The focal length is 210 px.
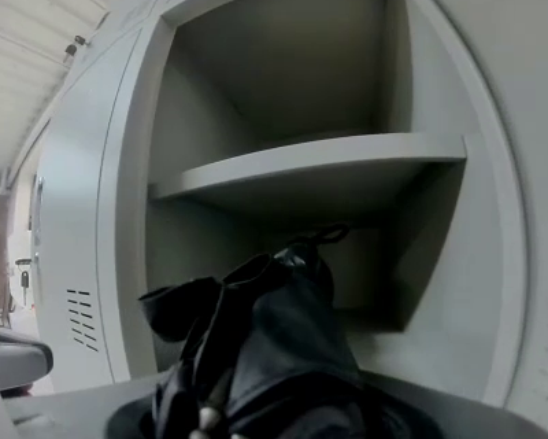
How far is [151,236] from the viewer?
0.652ft

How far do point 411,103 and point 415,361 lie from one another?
0.301m

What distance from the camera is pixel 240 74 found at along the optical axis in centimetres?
33.1

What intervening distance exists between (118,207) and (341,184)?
212 millimetres

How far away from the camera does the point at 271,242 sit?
1.659 feet

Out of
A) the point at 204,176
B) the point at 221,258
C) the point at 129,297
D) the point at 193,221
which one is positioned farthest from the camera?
the point at 221,258

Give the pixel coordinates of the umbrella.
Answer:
[262, 358]

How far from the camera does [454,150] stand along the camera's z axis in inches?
5.03

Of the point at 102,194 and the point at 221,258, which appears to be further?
the point at 221,258

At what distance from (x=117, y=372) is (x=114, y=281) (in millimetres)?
85

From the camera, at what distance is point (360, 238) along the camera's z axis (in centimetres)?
45.9

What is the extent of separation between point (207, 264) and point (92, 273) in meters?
0.156

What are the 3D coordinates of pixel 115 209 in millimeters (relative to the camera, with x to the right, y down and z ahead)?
(-125, -13, 143)

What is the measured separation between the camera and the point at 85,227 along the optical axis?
15.8cm

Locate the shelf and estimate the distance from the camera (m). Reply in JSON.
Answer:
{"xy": [315, 163], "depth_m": 0.160}

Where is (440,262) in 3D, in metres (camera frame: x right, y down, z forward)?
(0.164, 0.035, 0.168)

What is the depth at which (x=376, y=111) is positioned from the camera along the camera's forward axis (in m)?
0.402

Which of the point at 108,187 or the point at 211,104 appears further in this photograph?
the point at 211,104

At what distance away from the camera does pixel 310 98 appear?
0.403 m
